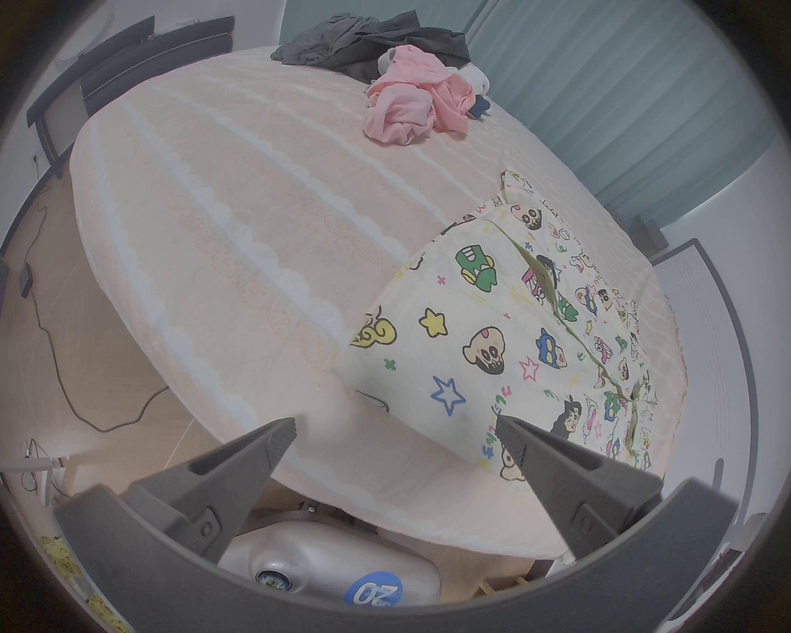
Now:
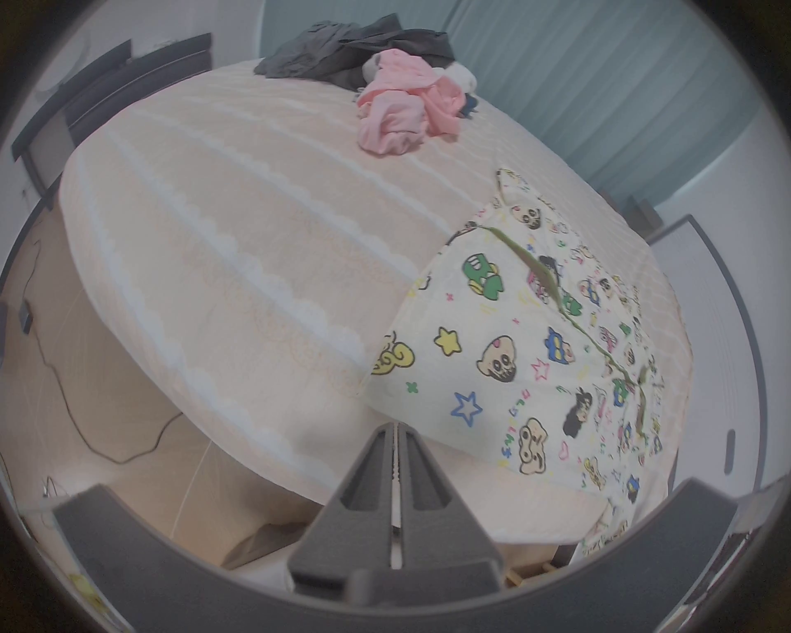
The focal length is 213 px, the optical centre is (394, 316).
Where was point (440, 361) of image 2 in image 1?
[423, 342]
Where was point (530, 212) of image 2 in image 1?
[531, 212]
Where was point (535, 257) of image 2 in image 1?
[533, 256]
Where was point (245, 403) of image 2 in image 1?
[217, 366]
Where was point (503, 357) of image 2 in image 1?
[491, 349]
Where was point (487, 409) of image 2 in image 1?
[469, 399]
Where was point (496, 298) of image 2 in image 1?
[488, 290]
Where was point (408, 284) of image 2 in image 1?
[396, 266]
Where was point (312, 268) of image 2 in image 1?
[301, 241]
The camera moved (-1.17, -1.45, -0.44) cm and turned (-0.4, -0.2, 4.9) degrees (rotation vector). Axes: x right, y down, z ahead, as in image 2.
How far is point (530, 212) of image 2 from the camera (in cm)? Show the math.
Same point in image 1: (531, 212)
Lens distortion: too large to triangulate
Depth ≈ 22.4 cm
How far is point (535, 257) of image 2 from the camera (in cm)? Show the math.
Same point in image 1: (533, 256)
Lens distortion: too large to triangulate
Depth ≈ 20.5 cm
